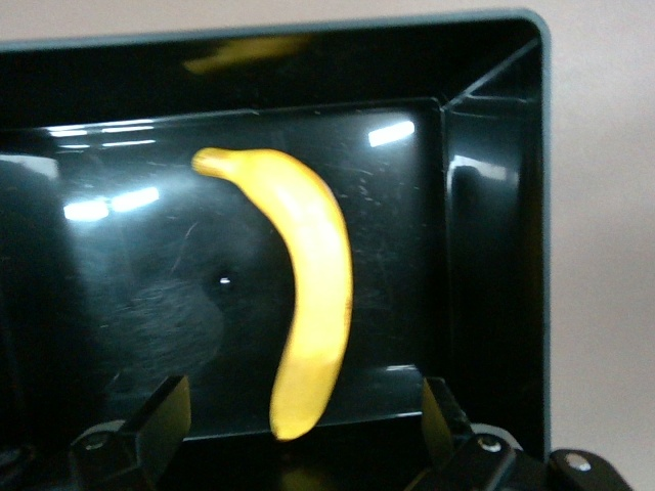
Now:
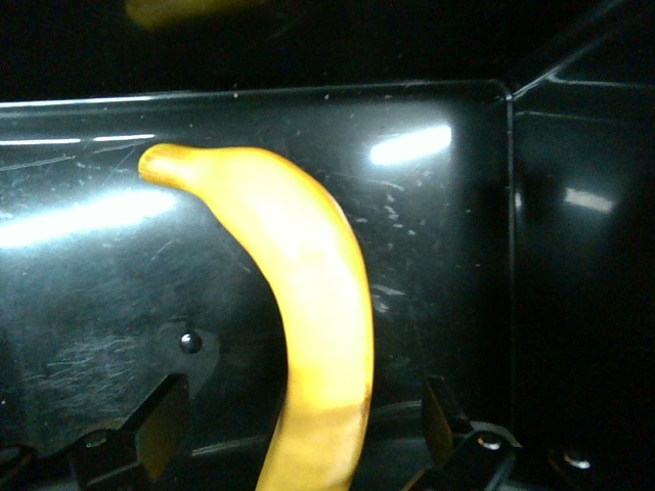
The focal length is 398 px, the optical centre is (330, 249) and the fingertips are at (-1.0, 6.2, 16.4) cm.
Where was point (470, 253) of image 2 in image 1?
[418, 217]
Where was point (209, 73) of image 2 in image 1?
[237, 99]
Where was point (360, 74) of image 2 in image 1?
[339, 96]
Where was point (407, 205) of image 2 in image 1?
[374, 184]
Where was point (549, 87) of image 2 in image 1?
[467, 101]
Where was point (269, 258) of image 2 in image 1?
[283, 224]
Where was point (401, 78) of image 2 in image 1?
[367, 98]
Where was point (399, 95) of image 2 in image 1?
[366, 110]
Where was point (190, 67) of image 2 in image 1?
[227, 97]
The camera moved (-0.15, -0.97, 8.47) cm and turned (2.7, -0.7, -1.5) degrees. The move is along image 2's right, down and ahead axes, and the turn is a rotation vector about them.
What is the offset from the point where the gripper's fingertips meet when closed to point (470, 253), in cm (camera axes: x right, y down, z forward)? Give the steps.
Match in image 1: (418, 217)
Lens distortion: small
Corrected for the turn = (418, 217) rotated by (-2.7, 0.7, 1.5) degrees = (423, 238)
Parallax in x = 423 − 470 = -47 px
Pixels from centre = 423 − 330 = 93 px
Depth = (focal length × move right − pixels from centre × move ahead) ÷ parallax = (398 × (-0.15) − 93 × 8.47) ÷ (-47) = (-59.7 − 787.71) ÷ (-47) = -847.41 ÷ (-47) = 18.0 cm
Right of the camera = (x − centre x) × depth ÷ focal length = (470 − 330) × 18.0 ÷ 398 = 6.3 cm
Down from the camera = (y − centre y) × depth ÷ focal length = (253 − 249) × 18.0 ÷ 398 = 0.2 cm
Offset = (right, down, depth) − fingertips = (6.3, 0.2, 18.0) − (-1.0, 6.2, 16.4) = (7.3, -6.0, 1.6) cm
Between the fingers? no
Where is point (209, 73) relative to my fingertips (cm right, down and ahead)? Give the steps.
Match in image 1: (237, 99)
Lens distortion: small
Corrected for the turn = (237, 99) rotated by (-2.7, 0.7, 1.5) degrees = (247, 118)
Parallax in y = 118 − 73 = 45 px
Pixels from centre = 118 − 249 = -131 px
Depth = (focal length × move down − pixels from centre × move ahead) ÷ parallax = (398 × (-0.97) − (-131) × 8.47) ÷ 45 = (-386.06 − (-1109.57)) ÷ 45 = 723.51 ÷ 45 = 16.1 cm
Right of the camera = (x − centre x) × depth ÷ focal length = (209 − 330) × 16.1 ÷ 398 = -4.9 cm
Down from the camera = (y − centre y) × depth ÷ focal length = (73 − 249) × 16.1 ÷ 398 = -7.1 cm
Offset = (right, down, depth) − fingertips = (-4.9, -7.1, 16.1) − (-1.0, 6.2, 16.4) = (-3.9, -13.3, -0.3) cm
Between the fingers? no
